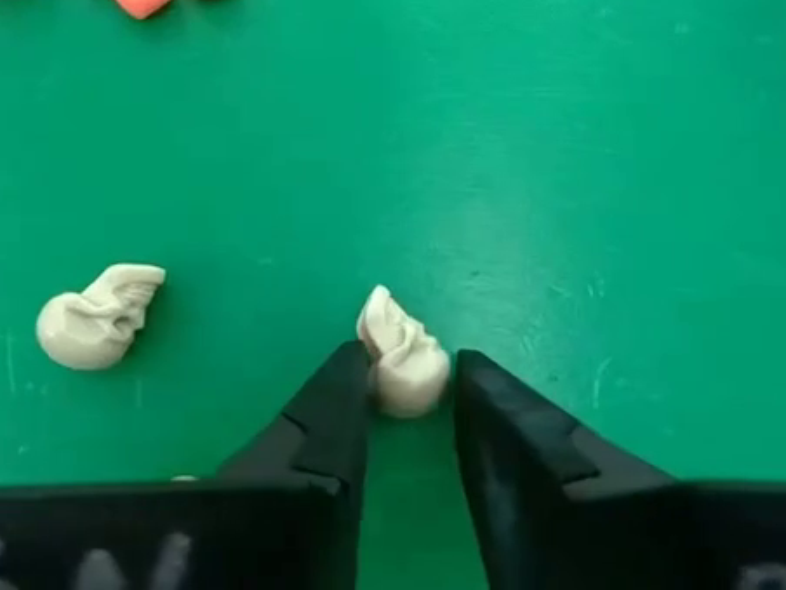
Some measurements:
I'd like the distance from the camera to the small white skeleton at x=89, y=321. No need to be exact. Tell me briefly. Around 106 millimeters.
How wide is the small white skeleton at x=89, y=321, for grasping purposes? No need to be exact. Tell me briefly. Best guess: 15 millimeters.
